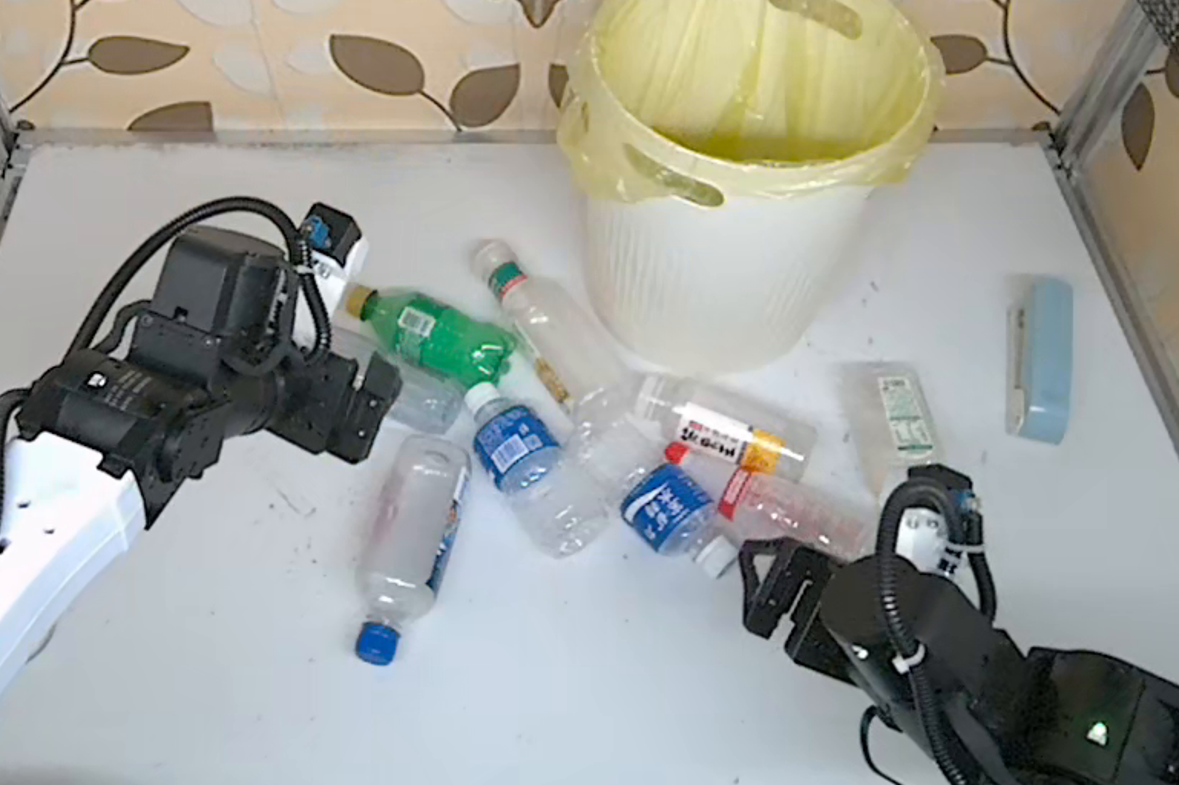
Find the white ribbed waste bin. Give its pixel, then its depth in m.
(721, 289), 0.929 m
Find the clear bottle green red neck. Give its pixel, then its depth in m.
(552, 335), 1.026 m
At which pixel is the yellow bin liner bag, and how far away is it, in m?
(707, 92), 1.060 m
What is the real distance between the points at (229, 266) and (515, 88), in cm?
67.5
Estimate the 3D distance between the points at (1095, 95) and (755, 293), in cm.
52.7
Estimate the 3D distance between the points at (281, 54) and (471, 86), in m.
0.203
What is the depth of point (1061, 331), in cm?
99.8
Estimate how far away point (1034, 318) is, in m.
1.013
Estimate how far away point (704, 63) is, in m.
1.032
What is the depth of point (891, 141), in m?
0.815
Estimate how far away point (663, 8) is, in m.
0.977
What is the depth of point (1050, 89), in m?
1.208
